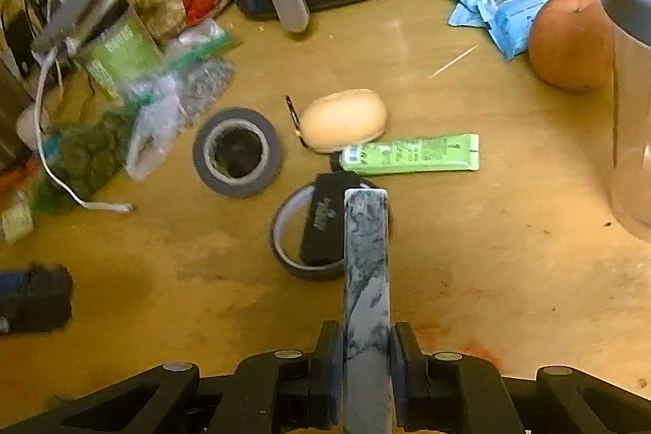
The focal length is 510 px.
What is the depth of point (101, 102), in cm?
63.3
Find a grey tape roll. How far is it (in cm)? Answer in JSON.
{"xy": [238, 147], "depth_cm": 41.0}
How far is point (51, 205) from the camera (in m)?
0.489
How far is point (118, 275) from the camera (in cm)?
41.5
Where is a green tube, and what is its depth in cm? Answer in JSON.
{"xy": [444, 153], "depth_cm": 36.2}
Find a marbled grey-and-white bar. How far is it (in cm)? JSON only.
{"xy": [365, 368], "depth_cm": 12.5}
